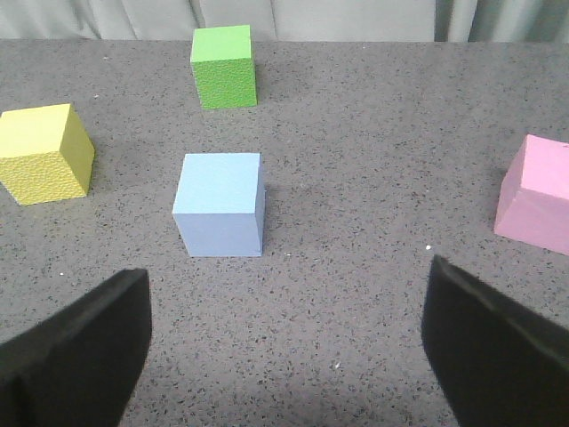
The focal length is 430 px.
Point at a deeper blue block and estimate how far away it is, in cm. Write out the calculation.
Location: (220, 203)
Opposite edges: (218, 153), (218, 256)
Size in the image = 256 - 153 = 103 px
True size ≈ 8.3 cm
Depth = focal length · true size / size in the image = 430 · 8.3 / 103 = 34.7 cm
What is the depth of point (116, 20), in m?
0.568
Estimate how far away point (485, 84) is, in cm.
48.6
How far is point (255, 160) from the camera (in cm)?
34.2
